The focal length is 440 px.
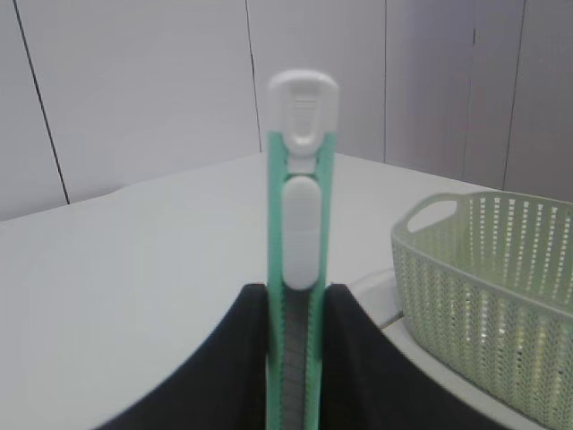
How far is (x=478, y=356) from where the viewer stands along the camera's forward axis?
29.3cm

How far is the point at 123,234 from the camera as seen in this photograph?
2.017 feet

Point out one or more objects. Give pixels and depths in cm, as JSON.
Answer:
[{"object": "basket", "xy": [501, 296], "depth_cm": 26.0}]

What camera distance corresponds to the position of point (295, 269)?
0.335 ft

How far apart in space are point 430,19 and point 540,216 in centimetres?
93.1

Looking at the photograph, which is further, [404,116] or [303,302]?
[404,116]

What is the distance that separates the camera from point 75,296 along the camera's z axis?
0.47 m

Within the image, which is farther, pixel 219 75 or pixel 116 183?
pixel 219 75

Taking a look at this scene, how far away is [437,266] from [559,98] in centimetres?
125.7

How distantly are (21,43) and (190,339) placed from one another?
555 mm

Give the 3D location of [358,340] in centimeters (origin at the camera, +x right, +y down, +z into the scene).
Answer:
(1.4, 2.8, 8.8)

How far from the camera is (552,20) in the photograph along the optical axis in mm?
1247

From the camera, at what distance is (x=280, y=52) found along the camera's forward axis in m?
0.93

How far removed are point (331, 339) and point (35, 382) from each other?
343mm

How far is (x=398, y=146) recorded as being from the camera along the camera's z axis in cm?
123.8

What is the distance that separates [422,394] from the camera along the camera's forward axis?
70 mm

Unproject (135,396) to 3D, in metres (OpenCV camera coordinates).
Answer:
(-0.111, 0.144, 0.326)

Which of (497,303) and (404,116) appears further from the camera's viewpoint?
(404,116)
